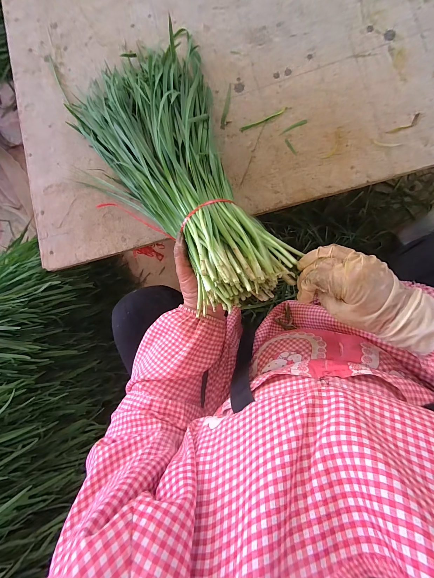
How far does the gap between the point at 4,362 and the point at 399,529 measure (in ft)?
2.03

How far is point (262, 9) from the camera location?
0.41 m

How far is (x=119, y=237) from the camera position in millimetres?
433

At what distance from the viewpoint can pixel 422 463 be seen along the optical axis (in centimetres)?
15.2

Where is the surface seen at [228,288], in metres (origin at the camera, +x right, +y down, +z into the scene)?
(0.013, 0.000, 0.290)

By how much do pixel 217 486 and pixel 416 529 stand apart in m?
0.12

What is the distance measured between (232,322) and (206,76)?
0.43 metres

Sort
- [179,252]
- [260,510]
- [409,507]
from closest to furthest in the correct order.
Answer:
1. [409,507]
2. [260,510]
3. [179,252]

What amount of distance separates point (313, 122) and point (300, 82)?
0.07 m

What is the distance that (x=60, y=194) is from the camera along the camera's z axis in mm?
454

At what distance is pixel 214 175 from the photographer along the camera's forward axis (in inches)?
12.54

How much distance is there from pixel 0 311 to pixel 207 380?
17.47 inches

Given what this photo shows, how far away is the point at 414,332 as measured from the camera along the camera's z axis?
9.25 inches

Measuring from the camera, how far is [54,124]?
46.1 centimetres

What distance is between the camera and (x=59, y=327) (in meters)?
0.56

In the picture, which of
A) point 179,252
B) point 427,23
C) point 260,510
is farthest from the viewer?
point 427,23

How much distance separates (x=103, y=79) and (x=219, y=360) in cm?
54.2

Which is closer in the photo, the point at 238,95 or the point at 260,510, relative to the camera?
the point at 260,510

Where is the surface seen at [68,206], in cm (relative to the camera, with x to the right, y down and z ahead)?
(-27.4, -15.2, 45.2)

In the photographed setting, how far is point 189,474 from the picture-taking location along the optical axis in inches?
7.24

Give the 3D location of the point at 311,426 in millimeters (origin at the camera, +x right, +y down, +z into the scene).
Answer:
(71, 103, 183)

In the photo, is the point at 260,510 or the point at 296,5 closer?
the point at 260,510

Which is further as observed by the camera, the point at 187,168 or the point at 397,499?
the point at 187,168
